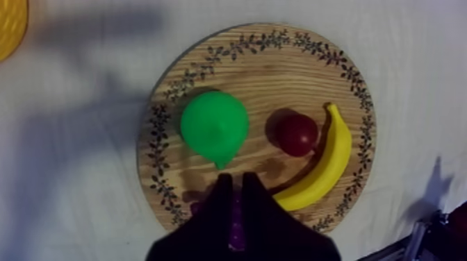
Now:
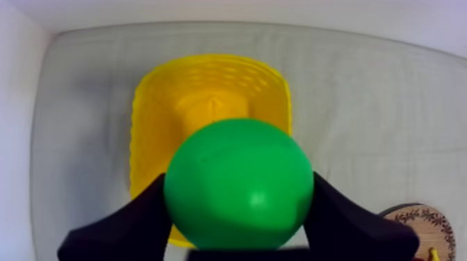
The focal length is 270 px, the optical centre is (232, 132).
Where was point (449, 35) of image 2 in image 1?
out of view
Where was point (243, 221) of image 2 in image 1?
moved
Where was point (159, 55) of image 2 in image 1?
out of view
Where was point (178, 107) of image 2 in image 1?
out of view
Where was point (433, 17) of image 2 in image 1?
out of view
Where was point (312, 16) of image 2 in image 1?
out of view
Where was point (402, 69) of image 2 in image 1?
out of view
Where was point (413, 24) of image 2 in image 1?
out of view
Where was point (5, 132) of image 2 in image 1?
out of view
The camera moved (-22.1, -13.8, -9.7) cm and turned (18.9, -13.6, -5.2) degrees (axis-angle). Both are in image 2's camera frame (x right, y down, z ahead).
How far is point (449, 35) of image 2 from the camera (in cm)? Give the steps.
In image 1: out of view, so can't triangulate
Depth ≈ 36.7 cm
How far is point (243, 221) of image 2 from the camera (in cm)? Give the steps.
In image 1: it moved, so can't triangulate
Depth ≈ 9.7 cm
